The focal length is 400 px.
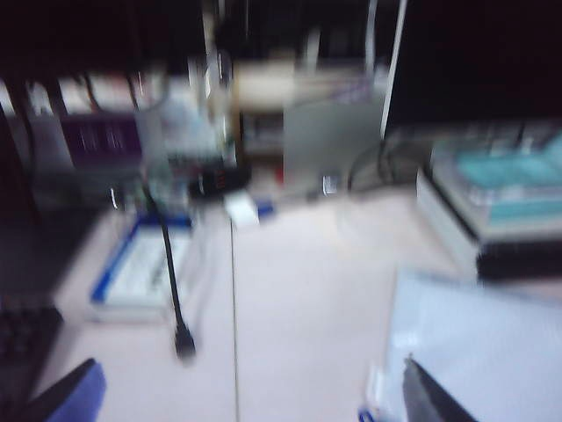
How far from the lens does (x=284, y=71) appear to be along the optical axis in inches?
33.12

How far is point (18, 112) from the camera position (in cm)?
57.1

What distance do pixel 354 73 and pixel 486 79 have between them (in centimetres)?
35.0

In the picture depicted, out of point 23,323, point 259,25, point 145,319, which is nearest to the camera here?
point 23,323

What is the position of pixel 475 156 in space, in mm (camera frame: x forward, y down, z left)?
(628, -86, -293)

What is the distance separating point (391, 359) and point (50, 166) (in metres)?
0.57

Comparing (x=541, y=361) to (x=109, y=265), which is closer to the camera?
(x=541, y=361)

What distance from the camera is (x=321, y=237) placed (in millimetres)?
618

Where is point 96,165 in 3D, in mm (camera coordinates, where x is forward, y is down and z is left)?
(645, -75, 310)

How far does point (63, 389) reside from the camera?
8.2 centimetres

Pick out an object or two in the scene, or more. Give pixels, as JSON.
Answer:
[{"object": "dangling black cable", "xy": [176, 300]}]

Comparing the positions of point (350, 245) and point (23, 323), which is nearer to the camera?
point (23, 323)

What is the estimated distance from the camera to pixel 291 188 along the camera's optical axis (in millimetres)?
726

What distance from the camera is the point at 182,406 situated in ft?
1.29

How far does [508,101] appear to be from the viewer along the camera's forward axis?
0.50m

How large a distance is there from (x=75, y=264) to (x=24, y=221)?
12.9cm

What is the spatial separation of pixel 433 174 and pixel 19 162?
0.64m

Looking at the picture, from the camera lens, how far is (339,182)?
0.73 metres
